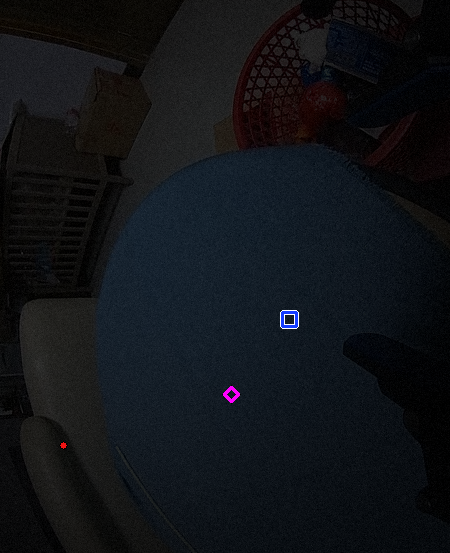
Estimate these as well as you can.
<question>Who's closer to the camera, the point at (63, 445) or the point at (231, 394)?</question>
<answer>The point at (231, 394).</answer>
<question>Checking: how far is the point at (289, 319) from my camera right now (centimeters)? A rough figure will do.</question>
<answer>25 cm.</answer>
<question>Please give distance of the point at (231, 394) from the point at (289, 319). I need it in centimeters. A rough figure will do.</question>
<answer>12 cm.</answer>
